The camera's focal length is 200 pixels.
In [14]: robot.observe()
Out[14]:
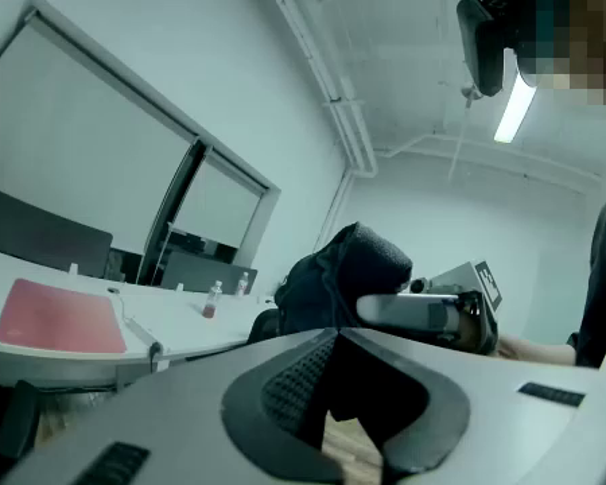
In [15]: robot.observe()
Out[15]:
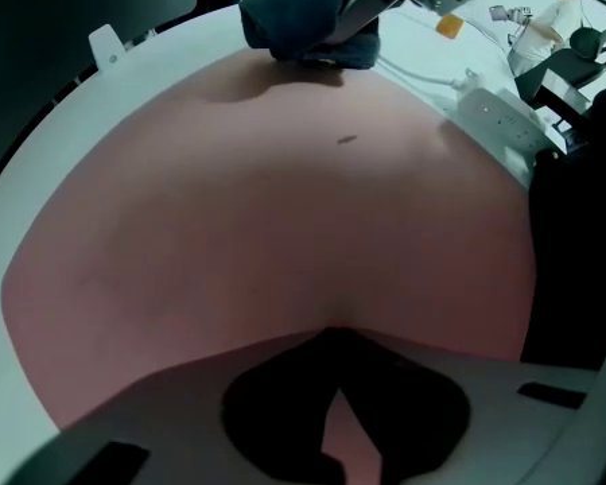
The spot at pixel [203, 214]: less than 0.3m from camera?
Yes.
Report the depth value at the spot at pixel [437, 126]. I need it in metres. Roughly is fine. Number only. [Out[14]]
2.1
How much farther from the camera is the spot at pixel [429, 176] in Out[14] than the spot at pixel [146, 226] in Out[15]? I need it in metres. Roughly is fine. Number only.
2.3
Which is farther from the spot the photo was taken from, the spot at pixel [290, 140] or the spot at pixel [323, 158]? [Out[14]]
spot at pixel [323, 158]
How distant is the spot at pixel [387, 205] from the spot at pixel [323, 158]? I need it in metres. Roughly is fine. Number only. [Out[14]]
1.1
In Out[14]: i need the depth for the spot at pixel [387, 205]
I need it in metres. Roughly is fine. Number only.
2.6
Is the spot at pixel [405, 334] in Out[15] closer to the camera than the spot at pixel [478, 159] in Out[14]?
Yes.
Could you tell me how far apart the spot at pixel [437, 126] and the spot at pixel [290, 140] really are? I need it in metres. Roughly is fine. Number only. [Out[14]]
2.1
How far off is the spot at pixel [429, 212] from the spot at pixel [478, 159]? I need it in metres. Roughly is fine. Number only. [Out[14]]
1.1
